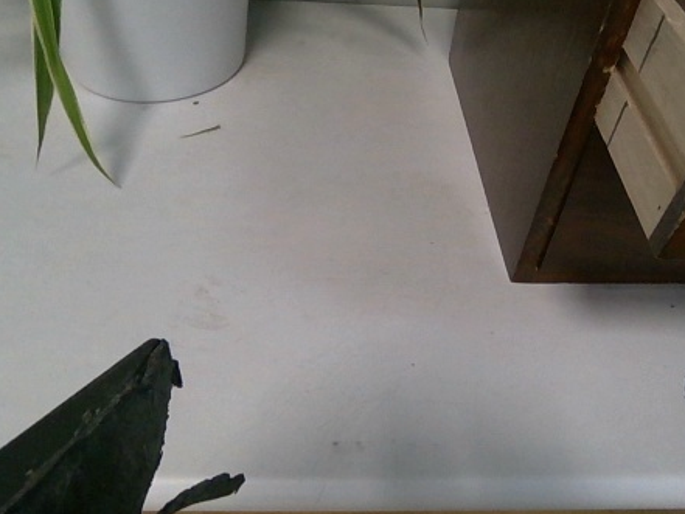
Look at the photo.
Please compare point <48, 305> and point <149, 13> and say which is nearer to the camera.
point <48, 305>
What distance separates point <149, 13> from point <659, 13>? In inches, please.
12.8 inches
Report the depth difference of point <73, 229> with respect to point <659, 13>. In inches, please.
6.4 inches
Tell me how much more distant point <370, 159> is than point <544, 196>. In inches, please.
5.4 inches
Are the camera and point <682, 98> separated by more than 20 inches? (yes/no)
no
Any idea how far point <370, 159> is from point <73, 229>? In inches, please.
7.9 inches
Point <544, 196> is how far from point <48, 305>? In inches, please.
10.6 inches
